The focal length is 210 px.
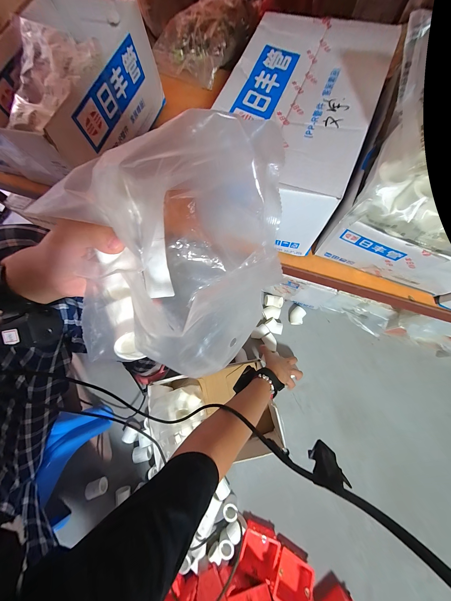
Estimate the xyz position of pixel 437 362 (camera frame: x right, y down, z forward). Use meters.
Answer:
(0.594, 0.174, 0.585)

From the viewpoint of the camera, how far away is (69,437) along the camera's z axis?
486 millimetres

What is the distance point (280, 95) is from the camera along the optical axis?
294mm

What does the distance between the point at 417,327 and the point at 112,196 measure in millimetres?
631

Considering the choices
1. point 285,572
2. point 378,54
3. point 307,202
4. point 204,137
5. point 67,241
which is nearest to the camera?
point 204,137

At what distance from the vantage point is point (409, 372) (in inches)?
22.90

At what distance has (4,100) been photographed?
379mm

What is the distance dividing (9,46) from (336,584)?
4.175 ft

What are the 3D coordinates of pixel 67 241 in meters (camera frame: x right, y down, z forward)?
(-0.124, -0.046, 0.165)

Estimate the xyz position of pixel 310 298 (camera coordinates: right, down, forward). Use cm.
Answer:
(24.0, -0.7, 58.7)

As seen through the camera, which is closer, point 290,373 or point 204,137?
point 204,137

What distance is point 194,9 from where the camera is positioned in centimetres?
43.6

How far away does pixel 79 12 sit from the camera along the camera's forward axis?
15.64 inches

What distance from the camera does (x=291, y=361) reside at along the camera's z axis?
549 millimetres

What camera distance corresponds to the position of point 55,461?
0.453 metres

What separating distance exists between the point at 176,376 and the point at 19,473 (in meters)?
0.298

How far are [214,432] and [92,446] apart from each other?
1.787 ft

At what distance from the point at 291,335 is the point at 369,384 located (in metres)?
0.250

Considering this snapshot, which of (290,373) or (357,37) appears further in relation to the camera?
(290,373)

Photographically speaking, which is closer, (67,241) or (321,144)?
(67,241)

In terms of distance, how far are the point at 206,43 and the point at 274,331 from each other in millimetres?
691

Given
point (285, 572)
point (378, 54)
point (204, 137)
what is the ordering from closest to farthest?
point (204, 137) < point (378, 54) < point (285, 572)

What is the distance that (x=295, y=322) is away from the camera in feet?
2.044
